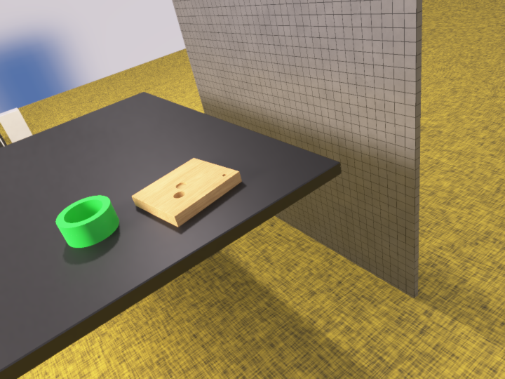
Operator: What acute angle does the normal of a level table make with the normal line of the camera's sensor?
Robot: 59°
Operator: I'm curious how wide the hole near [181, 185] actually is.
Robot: 2.4cm
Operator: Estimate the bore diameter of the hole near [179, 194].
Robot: 2.5cm
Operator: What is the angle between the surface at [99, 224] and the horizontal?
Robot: 90°
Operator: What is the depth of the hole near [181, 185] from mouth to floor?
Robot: 0.4cm
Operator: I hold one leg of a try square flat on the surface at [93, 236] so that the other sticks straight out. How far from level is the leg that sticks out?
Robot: 0°
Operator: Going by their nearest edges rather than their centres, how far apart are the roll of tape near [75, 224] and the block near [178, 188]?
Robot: 4.5cm
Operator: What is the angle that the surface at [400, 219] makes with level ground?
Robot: 90°
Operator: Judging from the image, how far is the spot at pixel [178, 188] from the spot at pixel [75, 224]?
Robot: 20.7cm
